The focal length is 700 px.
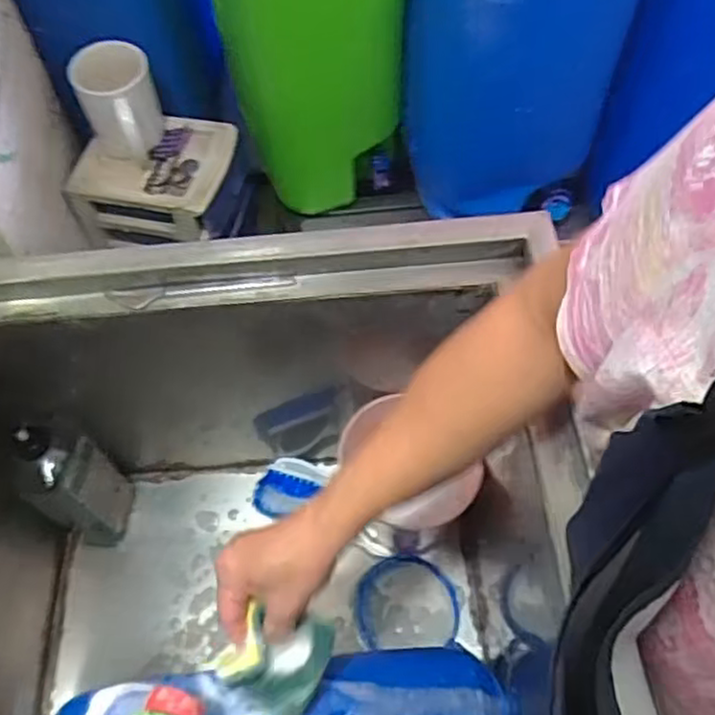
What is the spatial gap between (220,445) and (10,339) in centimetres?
34.5

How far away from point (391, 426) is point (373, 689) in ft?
0.823

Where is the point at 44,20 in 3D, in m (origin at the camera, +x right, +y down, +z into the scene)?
(-0.352, -0.378, 0.749)

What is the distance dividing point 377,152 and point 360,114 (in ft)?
0.238

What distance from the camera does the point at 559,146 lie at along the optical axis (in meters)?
0.770

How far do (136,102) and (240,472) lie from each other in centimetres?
47.4

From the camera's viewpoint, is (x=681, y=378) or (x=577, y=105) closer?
(x=681, y=378)

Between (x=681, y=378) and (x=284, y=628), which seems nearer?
(x=681, y=378)

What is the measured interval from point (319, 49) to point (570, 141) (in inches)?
11.43

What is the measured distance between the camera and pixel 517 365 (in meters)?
0.439

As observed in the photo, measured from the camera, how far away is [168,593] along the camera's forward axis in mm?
845

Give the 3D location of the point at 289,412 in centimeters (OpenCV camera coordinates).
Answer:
(-9.1, 7.0, 90.3)

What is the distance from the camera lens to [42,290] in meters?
0.601

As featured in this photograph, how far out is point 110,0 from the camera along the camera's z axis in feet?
2.480

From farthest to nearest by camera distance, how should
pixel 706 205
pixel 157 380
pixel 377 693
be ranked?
pixel 157 380 > pixel 377 693 > pixel 706 205

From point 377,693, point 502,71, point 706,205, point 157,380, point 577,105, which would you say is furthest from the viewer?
point 157,380

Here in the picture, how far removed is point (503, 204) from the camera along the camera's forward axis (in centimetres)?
82.0

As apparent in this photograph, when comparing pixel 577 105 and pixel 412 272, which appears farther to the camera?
pixel 577 105

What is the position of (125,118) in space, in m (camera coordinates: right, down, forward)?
(-0.246, -0.252, 0.711)

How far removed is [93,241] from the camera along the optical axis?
79.6cm

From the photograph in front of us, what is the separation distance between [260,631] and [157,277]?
0.302 m

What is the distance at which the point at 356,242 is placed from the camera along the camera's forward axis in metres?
0.587

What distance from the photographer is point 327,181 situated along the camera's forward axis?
2.871ft
